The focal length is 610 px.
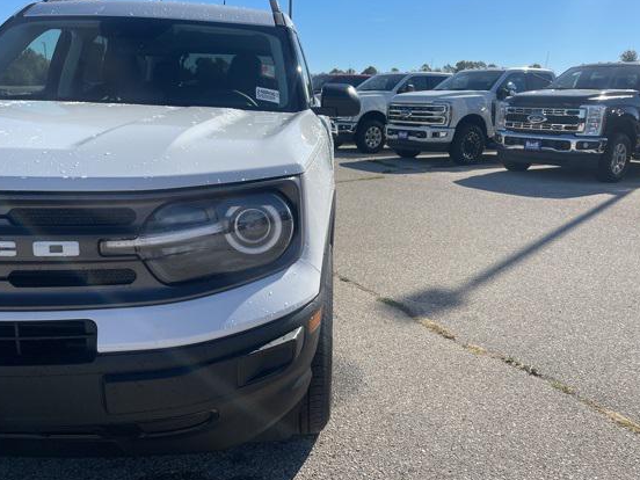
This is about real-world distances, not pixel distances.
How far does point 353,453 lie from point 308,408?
345 millimetres

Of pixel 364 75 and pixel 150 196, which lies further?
pixel 364 75

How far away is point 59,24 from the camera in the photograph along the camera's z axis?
3577mm

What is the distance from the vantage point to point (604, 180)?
9.89m

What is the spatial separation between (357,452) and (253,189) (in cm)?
129

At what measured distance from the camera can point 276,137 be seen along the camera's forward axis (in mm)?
2247

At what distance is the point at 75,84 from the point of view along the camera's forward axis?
3462mm

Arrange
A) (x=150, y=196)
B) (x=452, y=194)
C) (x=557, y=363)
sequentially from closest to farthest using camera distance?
(x=150, y=196) < (x=557, y=363) < (x=452, y=194)

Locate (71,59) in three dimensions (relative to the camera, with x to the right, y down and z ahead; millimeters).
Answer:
(-1473, -1069, 3629)

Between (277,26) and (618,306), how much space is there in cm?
300

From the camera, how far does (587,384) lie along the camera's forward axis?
312 centimetres

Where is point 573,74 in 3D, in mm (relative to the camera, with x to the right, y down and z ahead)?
(4608, -3005, 10865)

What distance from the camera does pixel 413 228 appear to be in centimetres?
646

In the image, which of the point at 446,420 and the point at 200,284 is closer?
the point at 200,284

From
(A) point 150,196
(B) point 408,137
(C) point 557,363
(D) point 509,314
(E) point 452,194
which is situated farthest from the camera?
(B) point 408,137

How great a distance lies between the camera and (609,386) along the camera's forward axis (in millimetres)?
3095

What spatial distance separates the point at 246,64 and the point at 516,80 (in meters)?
10.0

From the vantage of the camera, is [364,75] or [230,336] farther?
[364,75]

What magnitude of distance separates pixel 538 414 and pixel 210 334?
182cm

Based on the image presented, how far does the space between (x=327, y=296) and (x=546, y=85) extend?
38.4 ft

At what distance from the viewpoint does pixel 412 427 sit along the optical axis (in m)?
2.72

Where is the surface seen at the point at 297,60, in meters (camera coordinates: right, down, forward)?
(-0.13, -1.04, 3.50)

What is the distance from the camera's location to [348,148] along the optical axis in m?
15.2
